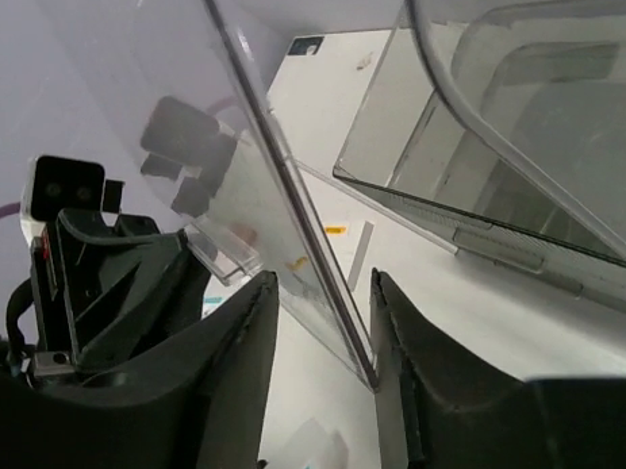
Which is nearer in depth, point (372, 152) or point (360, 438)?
Pretty sure it's point (372, 152).
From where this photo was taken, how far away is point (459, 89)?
It's 44 cm away.
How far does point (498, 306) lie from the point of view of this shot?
Somewhere near 42 cm.
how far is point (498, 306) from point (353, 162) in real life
About 16 cm, straight-line.
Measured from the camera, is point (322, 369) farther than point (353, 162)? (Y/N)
Y.
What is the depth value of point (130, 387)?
I'd say 7 cm.
